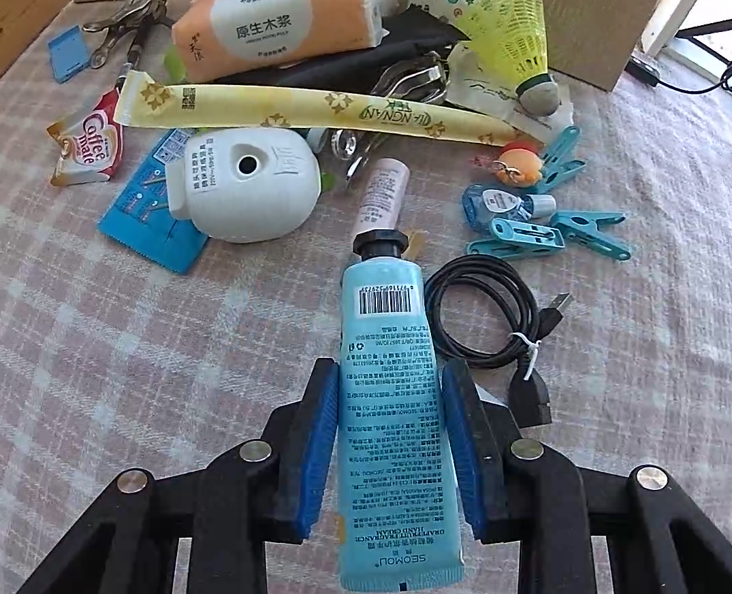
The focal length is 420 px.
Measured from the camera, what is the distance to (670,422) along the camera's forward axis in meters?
0.187

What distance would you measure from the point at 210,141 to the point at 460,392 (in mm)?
138

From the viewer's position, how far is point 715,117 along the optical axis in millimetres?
293

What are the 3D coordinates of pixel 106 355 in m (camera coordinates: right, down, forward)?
(-0.130, 0.032, 0.179)

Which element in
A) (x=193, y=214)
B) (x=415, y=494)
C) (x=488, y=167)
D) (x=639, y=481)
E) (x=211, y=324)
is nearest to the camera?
(x=639, y=481)

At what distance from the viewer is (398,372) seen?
0.370 ft

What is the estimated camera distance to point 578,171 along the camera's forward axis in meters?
0.234

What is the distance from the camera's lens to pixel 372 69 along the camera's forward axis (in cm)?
19.8

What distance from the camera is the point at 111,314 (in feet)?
0.616

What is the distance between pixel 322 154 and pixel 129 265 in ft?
0.391

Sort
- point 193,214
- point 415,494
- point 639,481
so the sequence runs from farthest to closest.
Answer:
point 193,214, point 415,494, point 639,481

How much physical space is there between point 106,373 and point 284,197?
12.5cm

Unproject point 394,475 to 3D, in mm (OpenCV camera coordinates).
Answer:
(7, 46, 101)

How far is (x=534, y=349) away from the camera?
18.1 centimetres

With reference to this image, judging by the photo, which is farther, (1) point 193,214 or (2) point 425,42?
(2) point 425,42

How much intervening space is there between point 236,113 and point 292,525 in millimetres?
157

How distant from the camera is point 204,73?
197 mm

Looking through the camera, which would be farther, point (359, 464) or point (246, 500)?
point (359, 464)

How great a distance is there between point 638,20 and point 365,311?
0.308m

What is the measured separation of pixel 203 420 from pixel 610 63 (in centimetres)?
36.8

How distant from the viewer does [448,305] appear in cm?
20.3

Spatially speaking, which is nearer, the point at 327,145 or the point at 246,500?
the point at 246,500

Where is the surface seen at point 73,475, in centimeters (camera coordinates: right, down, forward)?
(-14.6, 9.2, 15.8)
